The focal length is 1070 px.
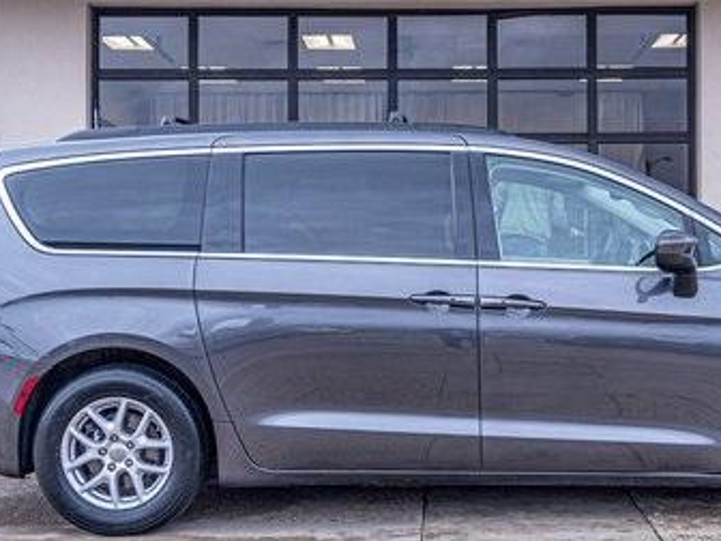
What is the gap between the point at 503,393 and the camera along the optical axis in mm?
4876

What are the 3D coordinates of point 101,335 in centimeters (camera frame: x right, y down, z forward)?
(-117, 30, 501)

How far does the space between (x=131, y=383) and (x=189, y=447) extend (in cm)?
40

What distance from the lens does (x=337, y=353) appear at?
16.2 feet

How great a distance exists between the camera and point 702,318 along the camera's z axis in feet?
15.8

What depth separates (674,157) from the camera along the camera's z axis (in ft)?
34.9

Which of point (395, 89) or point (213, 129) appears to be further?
point (395, 89)

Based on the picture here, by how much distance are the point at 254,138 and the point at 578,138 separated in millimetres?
6083

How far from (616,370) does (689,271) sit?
0.56 metres

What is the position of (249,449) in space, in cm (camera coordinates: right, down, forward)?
(-51, 83, 500)

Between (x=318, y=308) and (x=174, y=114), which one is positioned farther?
(x=174, y=114)

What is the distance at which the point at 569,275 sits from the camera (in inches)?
193

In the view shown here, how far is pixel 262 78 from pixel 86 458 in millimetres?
6524

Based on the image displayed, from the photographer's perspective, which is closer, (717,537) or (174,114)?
(717,537)

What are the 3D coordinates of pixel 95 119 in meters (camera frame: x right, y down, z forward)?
(-2.59, -1.49, 10.84)

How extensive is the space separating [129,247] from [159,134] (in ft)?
1.99

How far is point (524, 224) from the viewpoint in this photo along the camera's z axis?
5.04 metres

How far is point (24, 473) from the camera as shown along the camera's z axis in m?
5.20

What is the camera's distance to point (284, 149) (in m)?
5.22

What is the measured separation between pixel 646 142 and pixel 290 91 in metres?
3.63

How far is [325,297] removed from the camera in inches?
195
